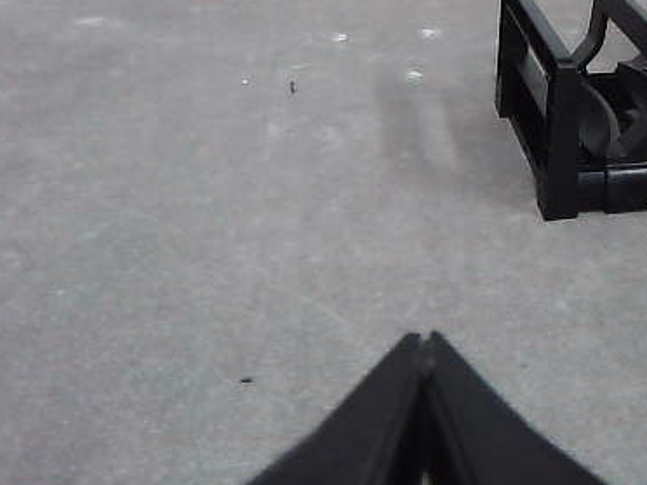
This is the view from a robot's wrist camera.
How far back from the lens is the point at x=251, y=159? 41.8cm.
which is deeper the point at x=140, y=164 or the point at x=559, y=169 The point at x=140, y=164.
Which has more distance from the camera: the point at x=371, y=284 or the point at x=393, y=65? The point at x=393, y=65.
